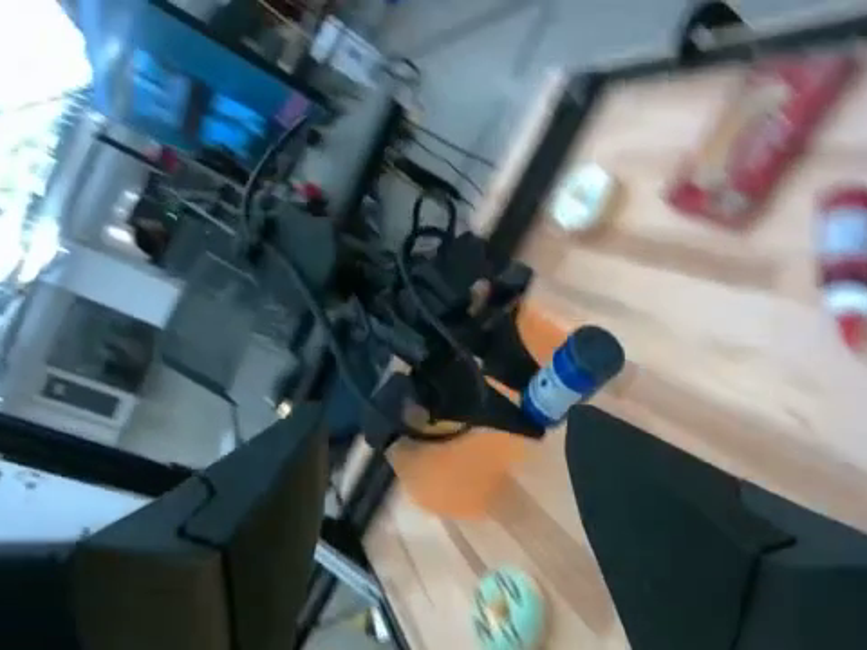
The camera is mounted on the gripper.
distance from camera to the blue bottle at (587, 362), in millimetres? 337
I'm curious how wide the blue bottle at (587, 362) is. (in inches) 1.2
